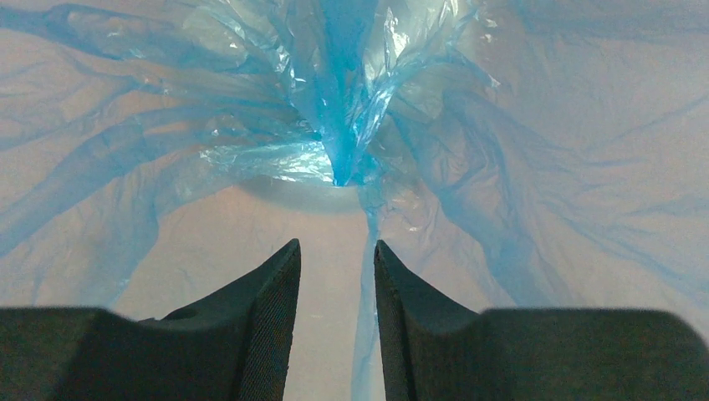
Order the spot at x=394, y=307 and the spot at x=494, y=325 by distance to the camera: which is closest? Answer in a sentence. Depth-wise, of the spot at x=394, y=307 and the spot at x=494, y=325, the nearer is the spot at x=494, y=325.
Now find how far the spot at x=288, y=313 is from the spot at x=299, y=164. Report lengths in inches. Answer in a sentence. From the spot at x=299, y=164 to the spot at x=288, y=313 it is 4.4 in.
What's the depth to the spot at x=451, y=312? Report lengths in inches. Answer in a sentence. The distance between the lens and the spot at x=451, y=312 is 3.0 in.
